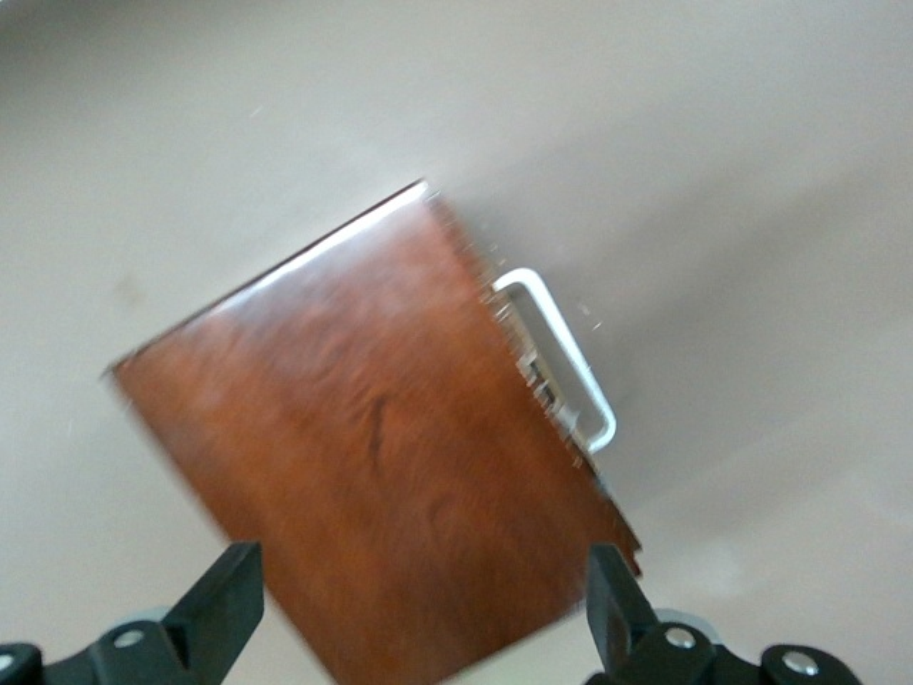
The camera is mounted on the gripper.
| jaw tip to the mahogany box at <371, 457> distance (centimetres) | 24.1 |
